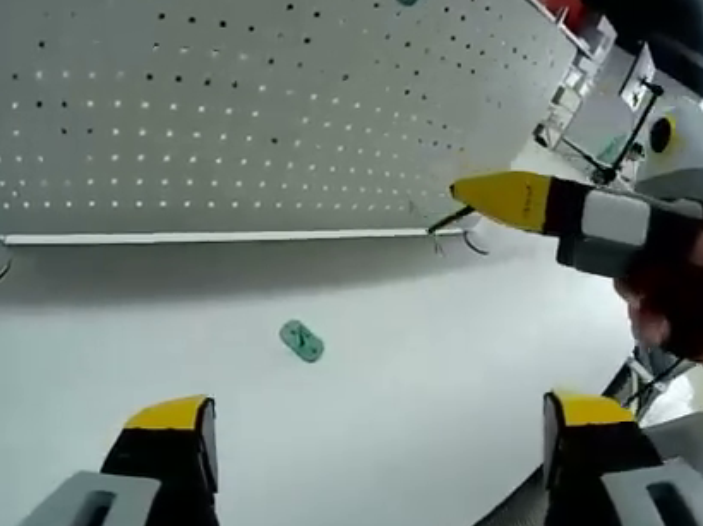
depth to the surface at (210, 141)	12.0 in
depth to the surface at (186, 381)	10.5 in
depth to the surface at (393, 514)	9.4 in
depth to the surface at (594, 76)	141.8 in
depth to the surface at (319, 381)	12.4 in
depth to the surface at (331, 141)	14.4 in
